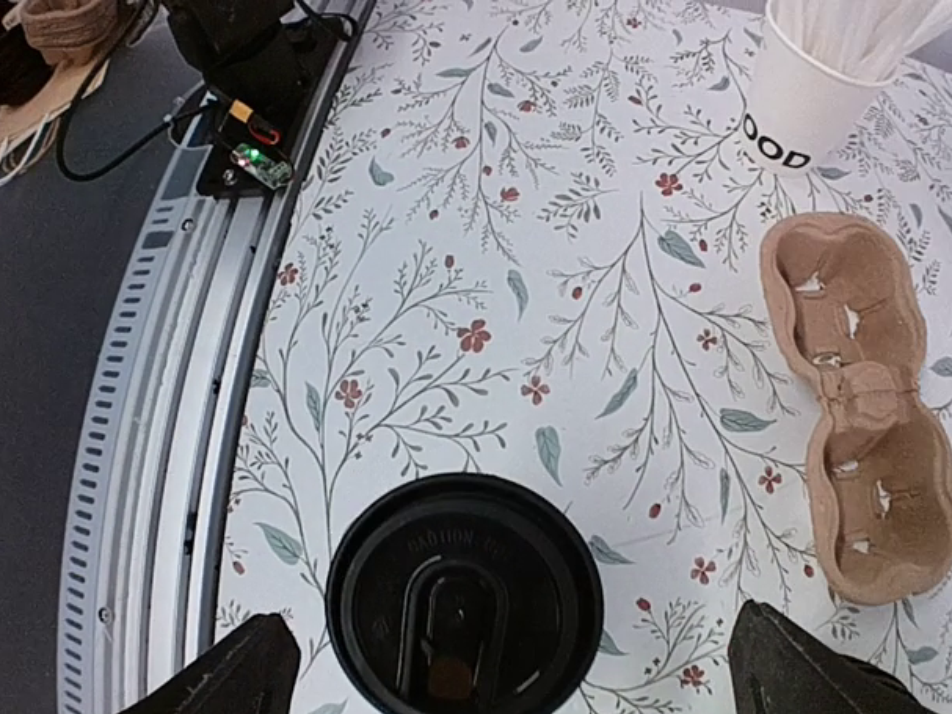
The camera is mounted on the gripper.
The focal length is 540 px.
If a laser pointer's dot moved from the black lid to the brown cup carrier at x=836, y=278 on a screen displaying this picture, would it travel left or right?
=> Right
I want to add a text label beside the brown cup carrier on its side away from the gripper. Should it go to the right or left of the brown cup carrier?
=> Right
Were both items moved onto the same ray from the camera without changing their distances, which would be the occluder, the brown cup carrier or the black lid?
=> The black lid
